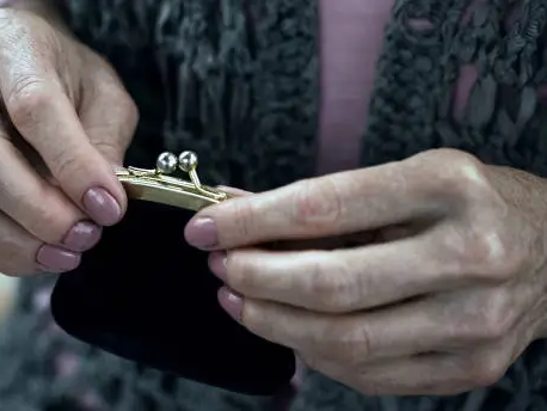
Judging by eye, the black coin purse is 54.6 cm from the camera.
The distance from the camera to pixel (249, 290) is 50.0 cm.
The camera is separated from pixel (109, 134) by 55.9 cm.
The depth of pixel (532, 312) is 52.3 cm.
In this image, the depth of pixel (178, 178) is roughly 51.9 cm.
In the real scene, pixel (109, 134) and the black coin purse near (164, 290) are separated by 5.7 cm, point to point.
